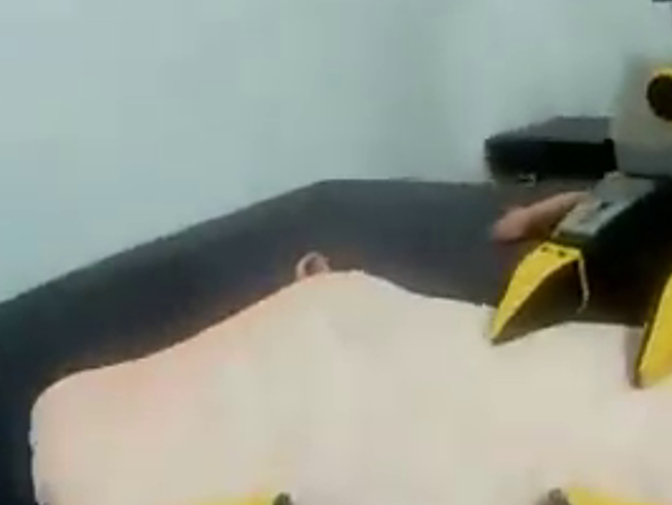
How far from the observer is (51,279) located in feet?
1.464

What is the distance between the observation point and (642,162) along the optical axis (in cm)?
22.5

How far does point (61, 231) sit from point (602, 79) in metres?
2.072

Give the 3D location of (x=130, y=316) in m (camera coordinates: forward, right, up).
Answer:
(0.334, -0.137, -0.041)

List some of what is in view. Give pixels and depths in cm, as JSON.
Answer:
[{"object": "folded peach terry towel", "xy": [377, 438], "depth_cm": 14.5}]

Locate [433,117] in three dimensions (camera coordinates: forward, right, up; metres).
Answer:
(1.021, 0.187, 0.267)

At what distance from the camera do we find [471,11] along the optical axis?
3.630 ft

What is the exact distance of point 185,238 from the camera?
20.63 inches

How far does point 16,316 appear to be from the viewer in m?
0.349

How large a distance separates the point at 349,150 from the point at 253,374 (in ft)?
2.170

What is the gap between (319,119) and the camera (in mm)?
745

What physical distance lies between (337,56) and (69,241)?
474 mm

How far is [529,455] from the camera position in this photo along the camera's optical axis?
127 millimetres

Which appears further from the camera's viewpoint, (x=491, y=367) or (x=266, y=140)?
(x=266, y=140)

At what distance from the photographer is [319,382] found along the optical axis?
174mm

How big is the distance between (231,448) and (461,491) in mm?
66

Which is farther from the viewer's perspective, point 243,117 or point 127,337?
point 243,117
